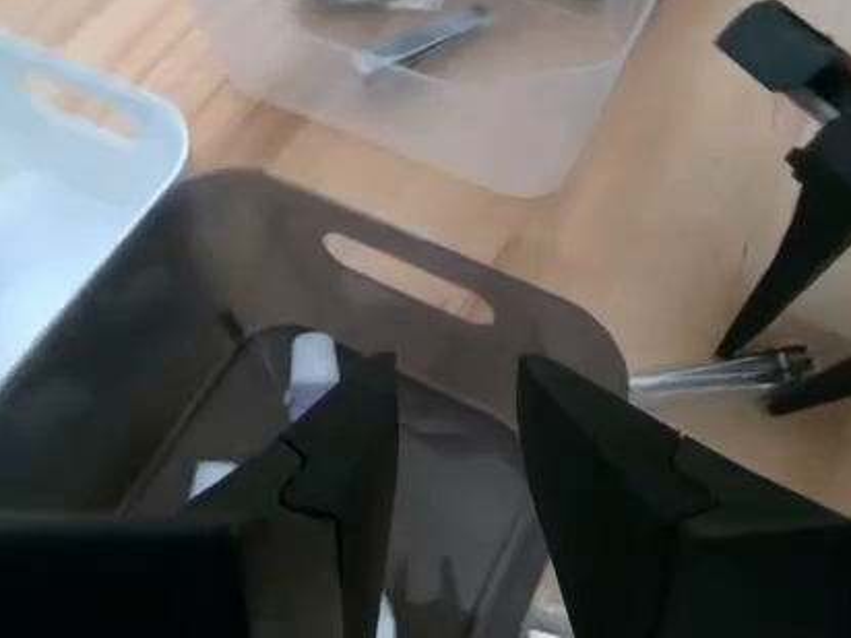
The white tube at (308,368), left of the hand or right of it? left
Tell me the along-axis distance from the gripper's tips to the white tube at (308,368). Report lengths in meters. Leave out the unit. 0.110
